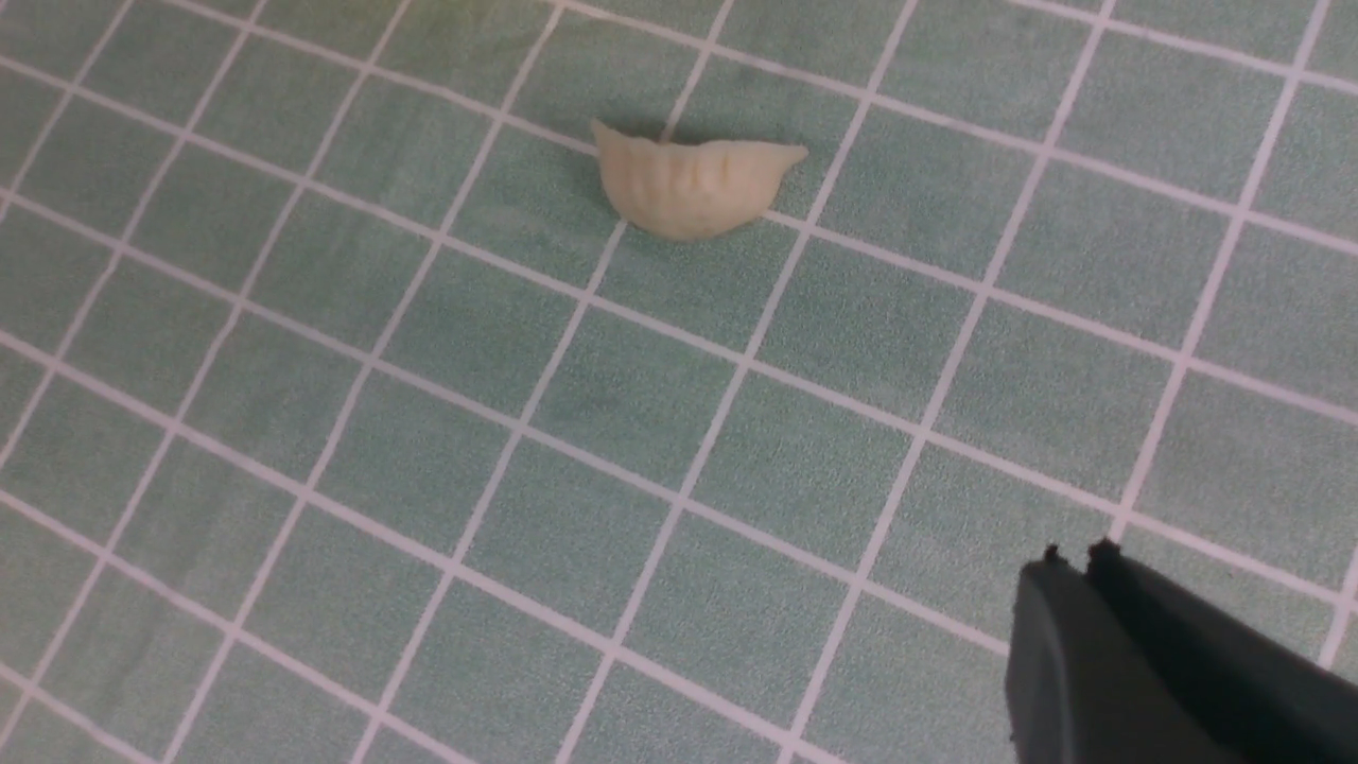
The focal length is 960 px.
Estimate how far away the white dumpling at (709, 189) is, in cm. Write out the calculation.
Physical size: about 4.5 cm
Opposite edges: (599, 175), (775, 198)
Apparent size = sqrt((775 - 599)^2 + (198 - 175)^2) = 177 px
Distance from the camera = focal length * physical size / apparent size = 960 * 4.5 / 177 = 24.4 cm
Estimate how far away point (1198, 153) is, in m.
0.234
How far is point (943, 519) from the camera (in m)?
0.225
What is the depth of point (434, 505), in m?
0.253
